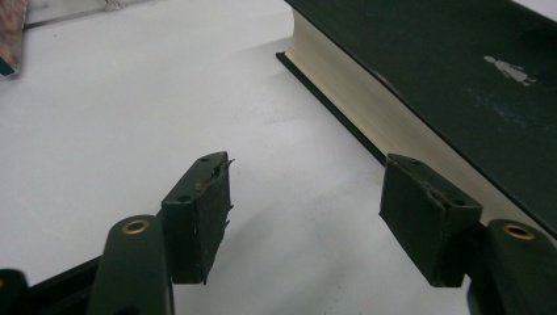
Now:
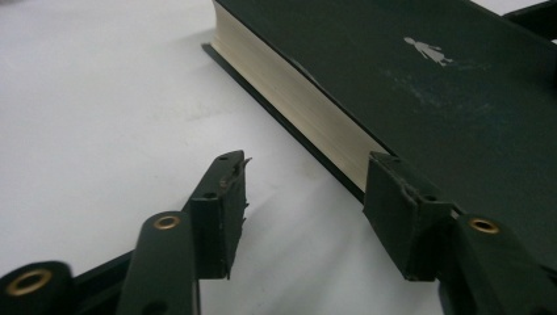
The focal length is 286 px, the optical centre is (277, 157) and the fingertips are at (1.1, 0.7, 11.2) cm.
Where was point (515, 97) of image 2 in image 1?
out of view
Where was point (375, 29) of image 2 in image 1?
[454, 46]
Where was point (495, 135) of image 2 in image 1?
out of view
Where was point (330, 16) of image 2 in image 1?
[410, 32]
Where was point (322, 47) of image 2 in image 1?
[404, 63]
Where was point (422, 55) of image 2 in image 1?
[503, 74]
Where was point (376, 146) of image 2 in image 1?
[458, 161]
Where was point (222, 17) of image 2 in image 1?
[301, 28]
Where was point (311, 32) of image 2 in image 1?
[393, 47]
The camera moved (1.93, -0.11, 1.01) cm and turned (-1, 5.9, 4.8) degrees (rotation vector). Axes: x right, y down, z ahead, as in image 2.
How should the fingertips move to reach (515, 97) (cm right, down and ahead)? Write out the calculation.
In image 1: out of view, so can't triangulate
Depth ≈ 10.9 cm
Right of the camera = (x - centre x) · depth / focal length = (515 - 277) · 10.9 / 286 = 9.1 cm
Down from the camera = (y - centre y) · depth / focal length = (97 - 157) · 10.9 / 286 = -2.3 cm
Offset = (right, down, depth) - fingertips = (9.1, -2.3, 10.9) - (1.1, 0.7, 11.2) = (8.0, -3.0, -0.3) cm
Between the fingers? no
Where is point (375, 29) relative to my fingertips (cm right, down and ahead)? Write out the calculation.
In image 1: (454, 46)
Lens distortion: small
Corrected for the turn = (454, 46) rotated by (1, -5.9, -4.8) degrees = (407, 34)
Parallax in x = 407 - 375 = 32 px
Pixels from centre = 407 - 277 = 130 px
Depth = (focal length · move right - pixels from centre · move ahead) / parallax = (286 · 1.93 - 130 · 1.01) / 32 = (551.98 - 131.3) / 32 = 420.68 / 32 = 13.1 cm
Right of the camera = (x - centre x) · depth / focal length = (375 - 277) · 13.1 / 286 = 4.5 cm
Down from the camera = (y - centre y) · depth / focal length = (29 - 157) · 13.1 / 286 = -5.9 cm
Offset = (right, down, depth) - fingertips = (4.5, -5.9, 13.1) - (1.1, 0.7, 11.2) = (3.4, -6.6, 1.9) cm
Between the fingers? no
